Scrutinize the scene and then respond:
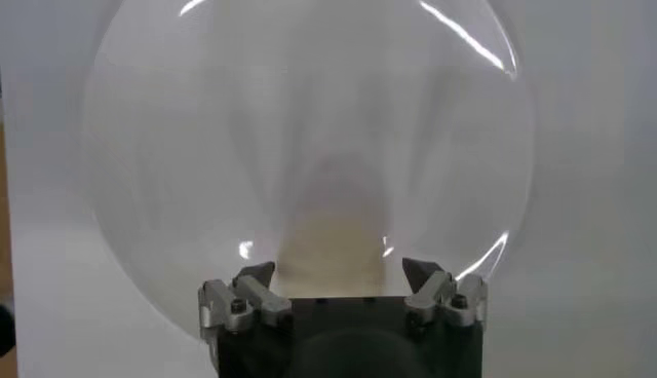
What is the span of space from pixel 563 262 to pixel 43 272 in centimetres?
40.9

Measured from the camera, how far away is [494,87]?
255mm

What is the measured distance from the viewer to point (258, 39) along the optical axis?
0.797ft

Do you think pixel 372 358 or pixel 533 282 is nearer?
pixel 372 358

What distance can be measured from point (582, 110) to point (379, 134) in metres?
0.176

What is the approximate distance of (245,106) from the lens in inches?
9.70

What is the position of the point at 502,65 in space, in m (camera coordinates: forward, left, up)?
(0.255, -0.130, 0.098)

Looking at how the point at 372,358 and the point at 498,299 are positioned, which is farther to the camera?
the point at 498,299

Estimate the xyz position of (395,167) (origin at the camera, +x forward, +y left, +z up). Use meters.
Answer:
(0.256, -0.049, 0.020)

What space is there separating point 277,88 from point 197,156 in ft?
0.251

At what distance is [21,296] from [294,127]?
238 millimetres

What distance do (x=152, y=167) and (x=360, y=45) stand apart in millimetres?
175

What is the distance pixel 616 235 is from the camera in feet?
0.933

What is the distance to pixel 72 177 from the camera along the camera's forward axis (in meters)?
0.247

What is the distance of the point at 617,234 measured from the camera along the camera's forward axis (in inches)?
11.20

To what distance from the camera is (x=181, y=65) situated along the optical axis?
237 mm

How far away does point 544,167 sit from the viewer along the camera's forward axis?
0.274m

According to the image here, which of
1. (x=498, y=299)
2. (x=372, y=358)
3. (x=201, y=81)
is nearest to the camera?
(x=372, y=358)

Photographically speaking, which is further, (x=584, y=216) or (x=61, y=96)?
(x=584, y=216)

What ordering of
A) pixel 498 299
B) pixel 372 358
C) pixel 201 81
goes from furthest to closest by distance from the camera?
pixel 498 299 → pixel 201 81 → pixel 372 358

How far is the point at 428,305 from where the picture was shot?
0.152 m

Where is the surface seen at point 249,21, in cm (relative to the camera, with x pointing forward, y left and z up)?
(24.1, 5.8, 12.4)

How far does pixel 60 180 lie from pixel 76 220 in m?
0.032
